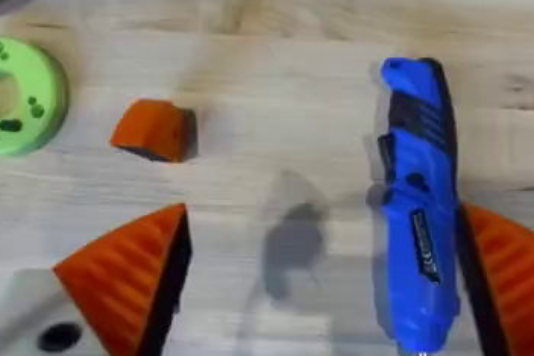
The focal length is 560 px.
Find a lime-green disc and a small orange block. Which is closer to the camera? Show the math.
Lime-green disc: at (12, 134), depth ≈ 40.3 cm
Small orange block: at (155, 128), depth ≈ 35.5 cm
Depths: 35.5 < 40.3
Closer to the camera: small orange block
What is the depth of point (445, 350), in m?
0.41
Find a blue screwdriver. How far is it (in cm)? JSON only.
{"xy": [417, 144], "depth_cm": 37.8}
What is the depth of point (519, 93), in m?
0.42
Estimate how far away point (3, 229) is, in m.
0.42
